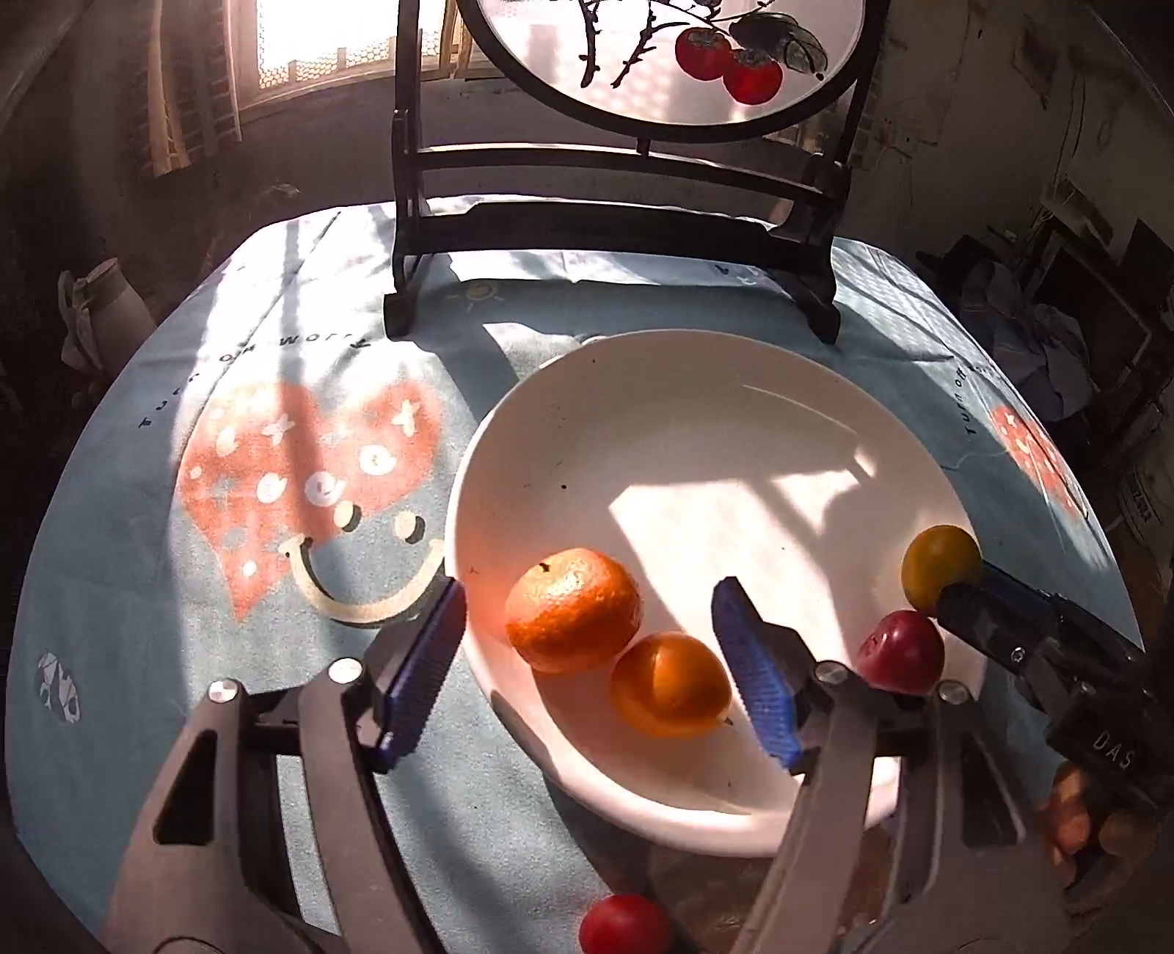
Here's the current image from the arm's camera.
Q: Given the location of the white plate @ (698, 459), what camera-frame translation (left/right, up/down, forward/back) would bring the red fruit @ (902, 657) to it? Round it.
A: 6 centimetres to the left, 7 centimetres up, 10 centimetres forward
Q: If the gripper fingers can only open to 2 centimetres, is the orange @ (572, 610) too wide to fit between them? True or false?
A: true
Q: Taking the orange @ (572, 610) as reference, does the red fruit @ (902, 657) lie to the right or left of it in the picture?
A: right
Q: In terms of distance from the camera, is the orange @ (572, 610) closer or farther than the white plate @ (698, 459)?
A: closer
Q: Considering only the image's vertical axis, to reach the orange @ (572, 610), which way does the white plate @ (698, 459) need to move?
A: down
